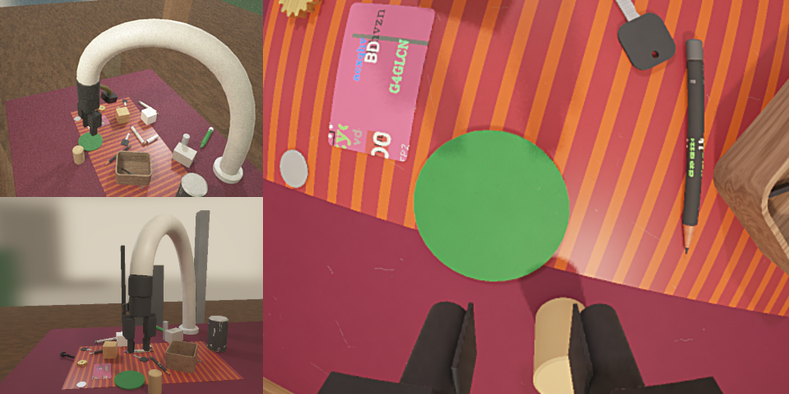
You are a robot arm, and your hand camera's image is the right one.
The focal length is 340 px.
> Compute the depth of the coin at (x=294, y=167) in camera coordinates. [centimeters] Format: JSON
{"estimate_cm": 18.6}
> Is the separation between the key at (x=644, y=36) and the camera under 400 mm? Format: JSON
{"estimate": true}
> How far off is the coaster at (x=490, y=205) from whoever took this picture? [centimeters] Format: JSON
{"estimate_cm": 18.5}
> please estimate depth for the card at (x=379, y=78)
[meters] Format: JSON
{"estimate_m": 0.171}
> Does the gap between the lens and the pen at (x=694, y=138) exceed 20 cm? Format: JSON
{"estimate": false}
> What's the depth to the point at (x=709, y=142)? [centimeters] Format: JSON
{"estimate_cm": 17.4}
